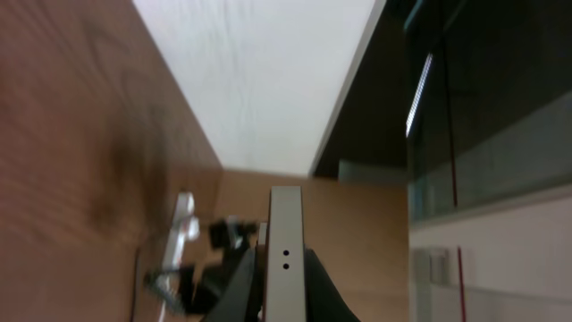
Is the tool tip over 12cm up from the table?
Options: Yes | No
Yes
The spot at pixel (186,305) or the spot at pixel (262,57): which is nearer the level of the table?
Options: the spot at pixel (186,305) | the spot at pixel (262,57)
the spot at pixel (186,305)
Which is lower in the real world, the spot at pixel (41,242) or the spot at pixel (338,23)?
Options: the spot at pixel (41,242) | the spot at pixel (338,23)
the spot at pixel (41,242)
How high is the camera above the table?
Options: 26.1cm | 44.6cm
26.1cm
